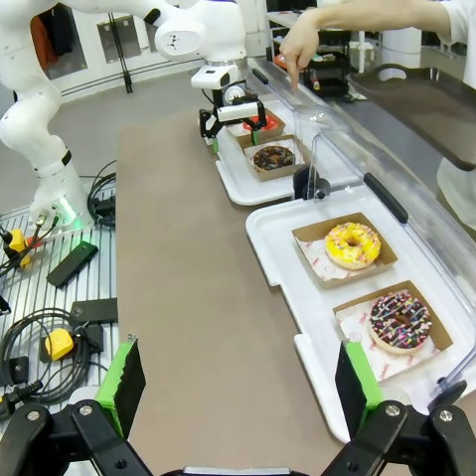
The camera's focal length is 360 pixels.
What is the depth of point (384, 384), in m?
0.429
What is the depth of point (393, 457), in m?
0.085
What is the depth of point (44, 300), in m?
0.825
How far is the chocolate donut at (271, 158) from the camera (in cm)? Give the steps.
Physical size: about 9.2 cm
Edges: (253, 158), (293, 158)
Size in the image = 293 - 253 = 40 px
Distance from the camera = focal length * physical size / size in the image = 360 * 9.2 / 40 = 82.8 cm
